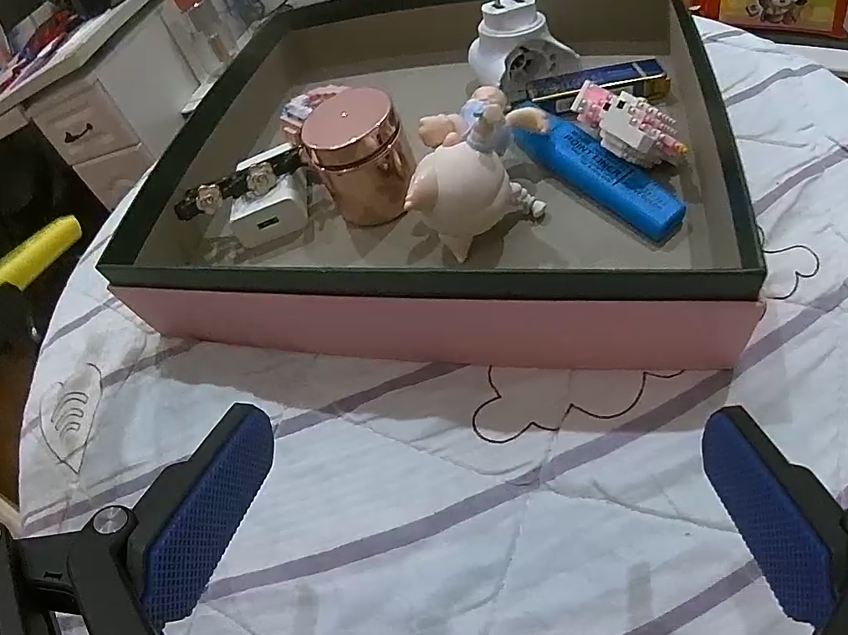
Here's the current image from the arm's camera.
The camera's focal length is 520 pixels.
**Would the rose-gold jar make it through a 2.6 centimeters-wide passage?**
No

**how far between the rose-gold jar seen at 352,139 and the blue highlighter seen at 617,185
Use cm.**
About 11.8 centimeters

**From the camera, how far is the rose-gold jar? Use cm.**
About 21.2 centimeters

